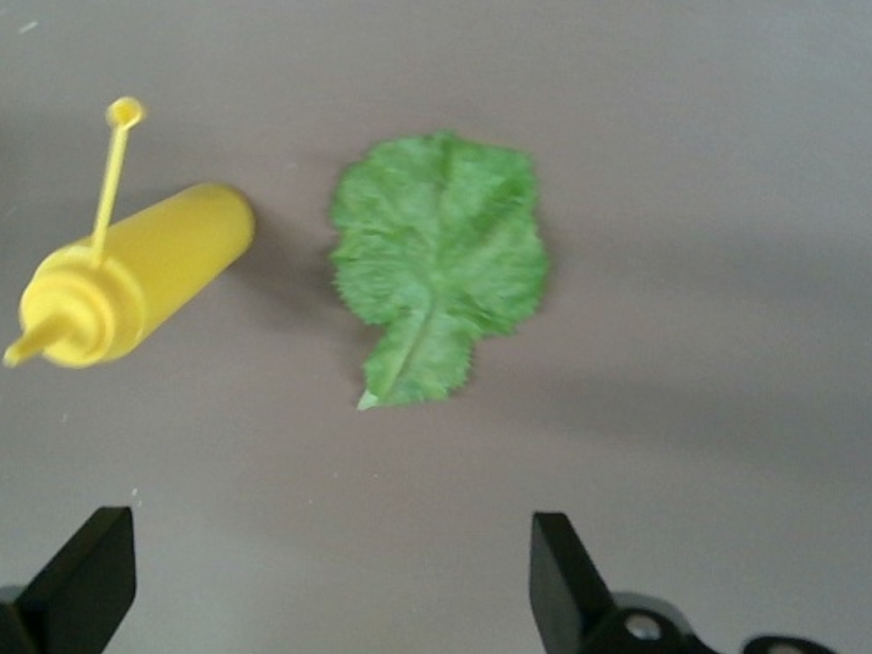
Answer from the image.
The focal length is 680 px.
1. To reach the bottle, which way would the leaf need to slide across the image, right or left?
1. right
2. left
2.
2. When the leaf is moved over to the bottle, does it end up farther from the camera or closer to it?
1. farther
2. closer
2.
3. Can you confirm whether the leaf is wider than 70 mm?
1. Yes
2. No
1.
